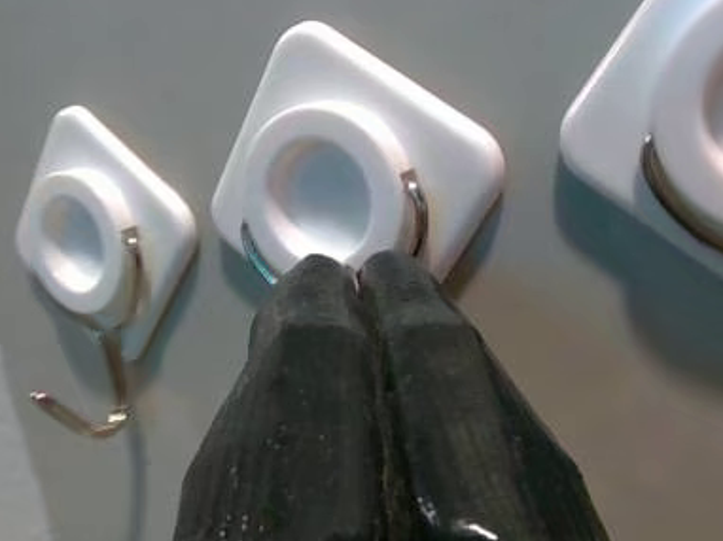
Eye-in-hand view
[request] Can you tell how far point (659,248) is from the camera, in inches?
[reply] around 3.9 inches
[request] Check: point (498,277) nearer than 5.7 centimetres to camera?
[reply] no
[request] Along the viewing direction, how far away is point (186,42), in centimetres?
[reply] around 13.1 centimetres
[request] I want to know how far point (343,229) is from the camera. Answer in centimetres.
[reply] around 11.8 centimetres
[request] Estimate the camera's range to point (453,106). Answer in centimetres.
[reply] around 10.8 centimetres
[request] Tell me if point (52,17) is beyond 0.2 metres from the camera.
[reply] no
